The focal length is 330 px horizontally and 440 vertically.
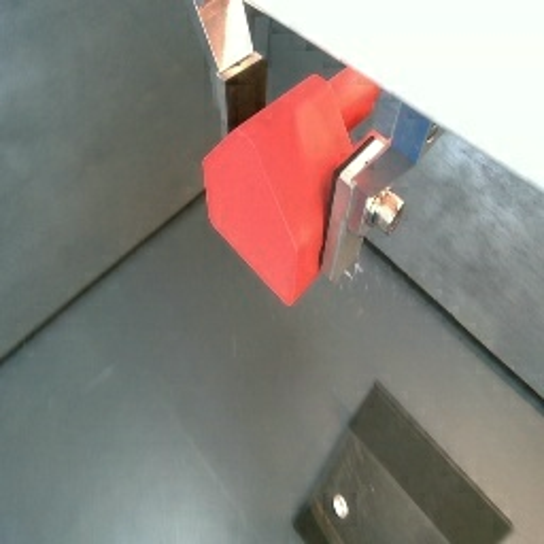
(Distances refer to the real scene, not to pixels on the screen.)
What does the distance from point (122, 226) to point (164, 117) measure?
100 mm

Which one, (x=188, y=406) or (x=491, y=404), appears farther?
(x=491, y=404)

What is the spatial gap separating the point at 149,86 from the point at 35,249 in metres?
0.166

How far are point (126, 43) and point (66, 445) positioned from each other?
0.943ft

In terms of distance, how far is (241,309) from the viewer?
0.341 m

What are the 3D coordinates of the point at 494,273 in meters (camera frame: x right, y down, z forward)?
(0.230, -0.001, 0.332)

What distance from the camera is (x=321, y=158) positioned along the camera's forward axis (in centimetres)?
12.9

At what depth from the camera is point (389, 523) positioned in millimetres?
260

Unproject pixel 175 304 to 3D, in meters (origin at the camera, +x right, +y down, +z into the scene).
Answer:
(-0.091, 0.023, 0.336)

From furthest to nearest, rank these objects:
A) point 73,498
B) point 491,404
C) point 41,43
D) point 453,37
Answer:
point 491,404 > point 41,43 > point 73,498 > point 453,37

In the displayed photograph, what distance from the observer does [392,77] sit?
0.072 meters

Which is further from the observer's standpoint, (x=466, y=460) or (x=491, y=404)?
(x=491, y=404)

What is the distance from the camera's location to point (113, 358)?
0.307 metres

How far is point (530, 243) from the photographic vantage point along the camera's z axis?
31.9 centimetres

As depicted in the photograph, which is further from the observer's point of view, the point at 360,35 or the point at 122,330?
the point at 122,330

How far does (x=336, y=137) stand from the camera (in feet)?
0.441

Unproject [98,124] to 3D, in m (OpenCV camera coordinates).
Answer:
(-0.163, -0.110, 0.323)

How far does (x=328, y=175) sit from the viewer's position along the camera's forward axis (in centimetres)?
13.0

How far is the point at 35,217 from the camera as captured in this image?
11.73 inches

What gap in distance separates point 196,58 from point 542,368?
0.432 m

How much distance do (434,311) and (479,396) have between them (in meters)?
0.075

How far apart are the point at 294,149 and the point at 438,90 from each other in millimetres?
62

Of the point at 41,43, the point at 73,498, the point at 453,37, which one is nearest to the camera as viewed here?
the point at 453,37
